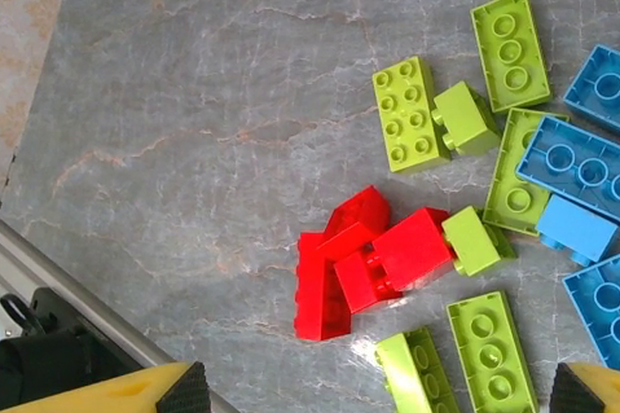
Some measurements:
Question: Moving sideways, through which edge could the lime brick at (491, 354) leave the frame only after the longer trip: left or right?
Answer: left

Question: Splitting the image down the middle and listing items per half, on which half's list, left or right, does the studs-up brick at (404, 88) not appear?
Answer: left

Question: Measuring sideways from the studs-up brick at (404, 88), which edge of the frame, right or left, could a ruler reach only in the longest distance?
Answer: left

